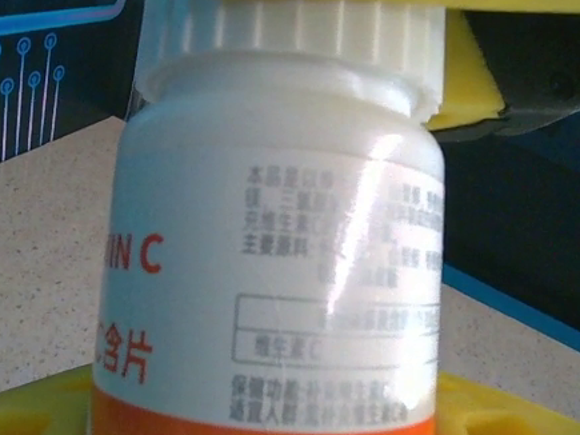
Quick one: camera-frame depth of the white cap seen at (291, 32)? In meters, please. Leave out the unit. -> 0.054
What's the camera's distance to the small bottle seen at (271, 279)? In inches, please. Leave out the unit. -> 2.0
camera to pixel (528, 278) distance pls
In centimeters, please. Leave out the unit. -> 66.3
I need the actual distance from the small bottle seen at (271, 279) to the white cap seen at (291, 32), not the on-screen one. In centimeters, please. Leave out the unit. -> 2.6
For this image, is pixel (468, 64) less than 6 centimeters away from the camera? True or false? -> False
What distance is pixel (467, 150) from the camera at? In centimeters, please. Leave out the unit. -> 62.5
